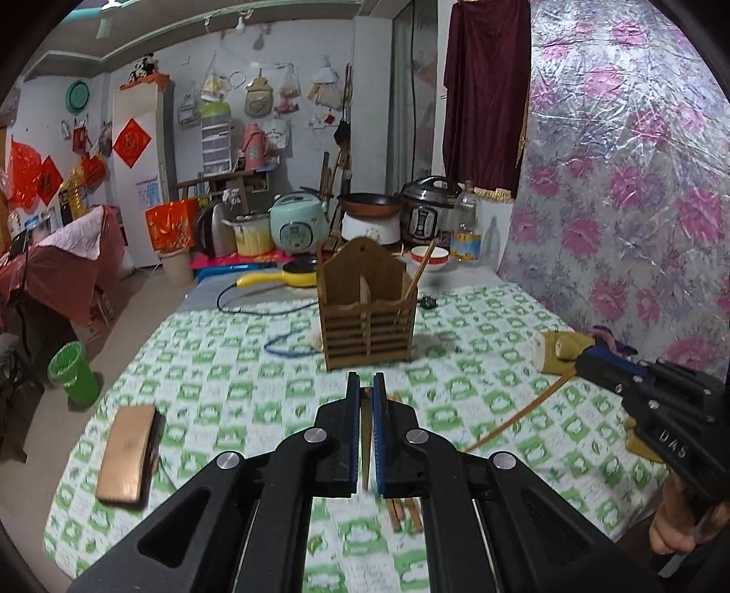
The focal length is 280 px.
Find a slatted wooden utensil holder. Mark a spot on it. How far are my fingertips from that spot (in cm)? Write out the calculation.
Where the fingertips would meet: at (365, 383), depth ≈ 13.1 cm
Slatted wooden utensil holder: at (366, 311), depth ≈ 40.8 cm
Ahead = object depth - fingertip depth = 40.8 - 13.1 = 27.7 cm
Right of the fingertips ≈ 0.0 cm
Down from the fingertips ≈ -3.3 cm
Total distance = √(ahead² + right² + down²) = √(27.7² + 0.0² + (-3.3)²) = 27.9 cm
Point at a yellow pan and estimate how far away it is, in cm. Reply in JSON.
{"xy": [300, 273], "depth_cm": 75.6}
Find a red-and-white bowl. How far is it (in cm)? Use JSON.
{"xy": [442, 262], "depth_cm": 84.2}
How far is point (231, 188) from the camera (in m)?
1.814
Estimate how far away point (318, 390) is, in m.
0.401
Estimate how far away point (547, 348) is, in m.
0.421
